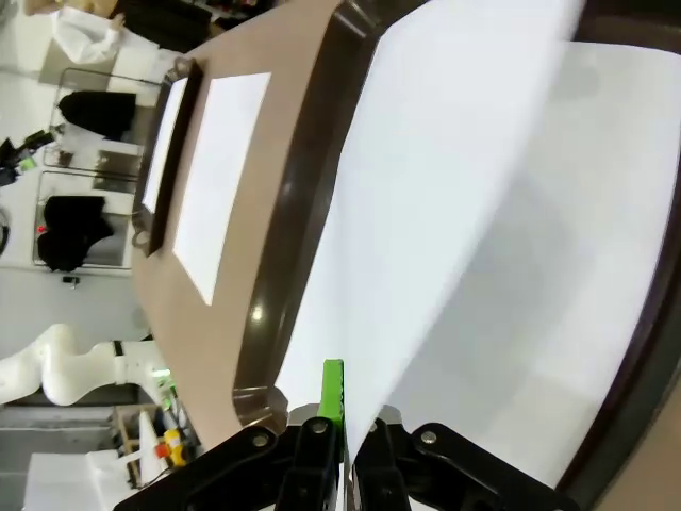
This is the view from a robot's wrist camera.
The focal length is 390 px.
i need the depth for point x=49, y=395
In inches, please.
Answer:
26.8 in
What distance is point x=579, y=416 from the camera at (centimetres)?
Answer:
14.0 cm
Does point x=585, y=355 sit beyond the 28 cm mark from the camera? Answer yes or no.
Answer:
no
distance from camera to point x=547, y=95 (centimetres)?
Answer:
16.0 cm
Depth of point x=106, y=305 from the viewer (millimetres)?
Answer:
4269 mm
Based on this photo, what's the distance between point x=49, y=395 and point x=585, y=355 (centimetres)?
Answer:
99.9 cm
